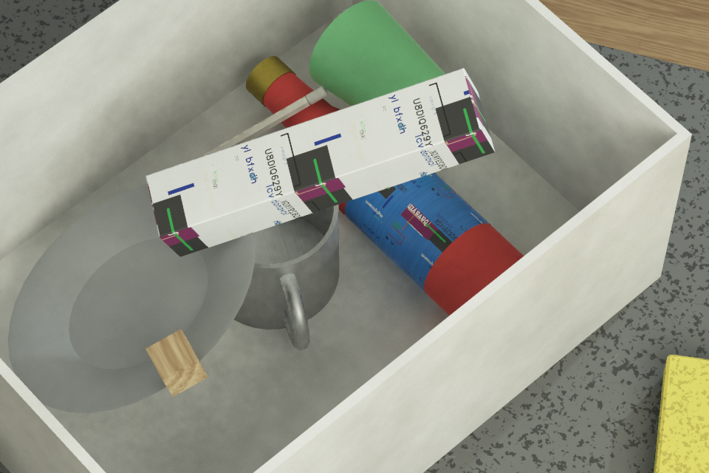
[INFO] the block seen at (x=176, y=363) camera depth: 1.39 metres.
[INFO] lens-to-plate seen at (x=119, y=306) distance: 1.48 metres.
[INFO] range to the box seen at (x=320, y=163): 1.42 metres.
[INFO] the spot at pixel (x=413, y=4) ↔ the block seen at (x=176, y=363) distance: 0.34 metres.
